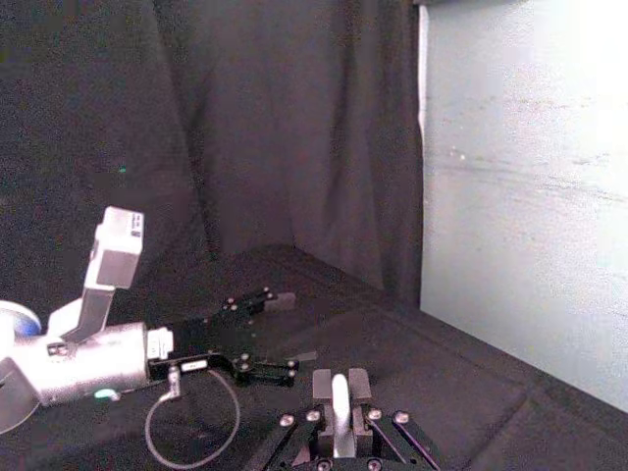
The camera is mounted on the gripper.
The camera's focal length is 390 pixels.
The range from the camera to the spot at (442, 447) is 380 millimeters.
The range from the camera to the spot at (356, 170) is 859 millimeters.
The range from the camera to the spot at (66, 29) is 572 millimeters.
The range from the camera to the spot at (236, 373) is 341 millimeters.
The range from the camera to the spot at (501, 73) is 683 millimeters.
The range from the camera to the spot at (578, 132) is 615 millimeters.
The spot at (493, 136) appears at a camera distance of 729 millimeters.
